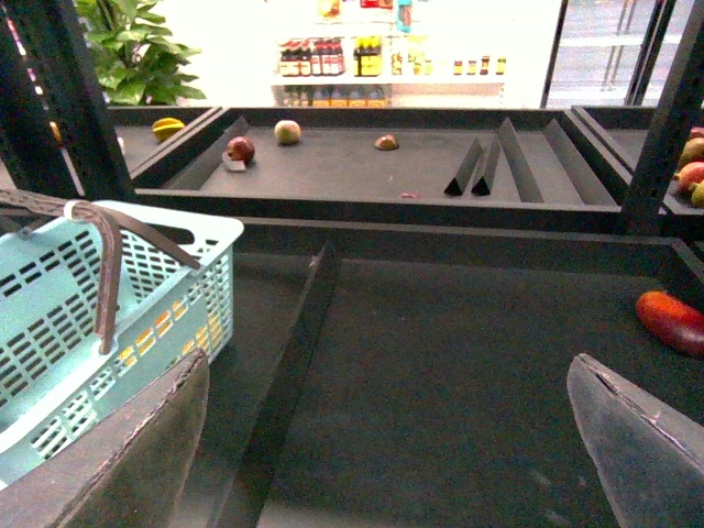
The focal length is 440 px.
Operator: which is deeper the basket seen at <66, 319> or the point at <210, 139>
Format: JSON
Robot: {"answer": "point at <210, 139>"}
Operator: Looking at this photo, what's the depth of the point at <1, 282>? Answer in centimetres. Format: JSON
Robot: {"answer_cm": 54.4}
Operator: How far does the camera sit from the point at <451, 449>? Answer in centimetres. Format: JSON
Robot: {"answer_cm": 52.5}
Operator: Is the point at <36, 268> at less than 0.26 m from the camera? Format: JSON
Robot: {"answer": false}
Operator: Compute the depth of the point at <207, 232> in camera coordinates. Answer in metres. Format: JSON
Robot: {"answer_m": 0.593}
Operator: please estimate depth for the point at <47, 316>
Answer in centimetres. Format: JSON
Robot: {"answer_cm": 59.1}
